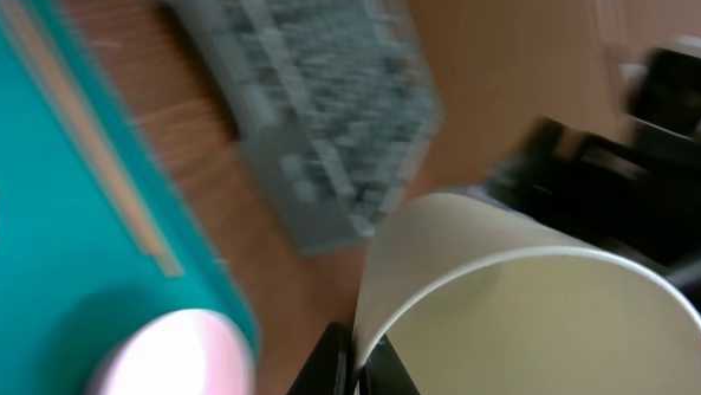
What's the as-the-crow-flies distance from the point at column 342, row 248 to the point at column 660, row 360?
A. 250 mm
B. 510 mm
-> B.
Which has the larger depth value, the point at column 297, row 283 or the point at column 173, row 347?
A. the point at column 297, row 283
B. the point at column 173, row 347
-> A.
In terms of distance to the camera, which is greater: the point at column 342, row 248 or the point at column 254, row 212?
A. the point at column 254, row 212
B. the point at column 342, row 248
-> B.
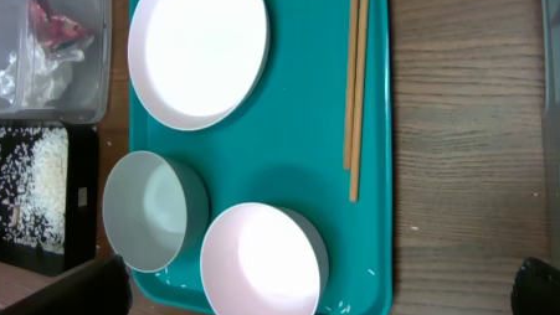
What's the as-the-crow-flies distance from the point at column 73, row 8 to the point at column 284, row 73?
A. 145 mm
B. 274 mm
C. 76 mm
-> B.
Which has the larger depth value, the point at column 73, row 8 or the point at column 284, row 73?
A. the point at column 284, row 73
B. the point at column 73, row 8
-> B.
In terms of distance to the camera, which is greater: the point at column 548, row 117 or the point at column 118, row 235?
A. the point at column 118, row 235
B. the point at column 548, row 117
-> A.
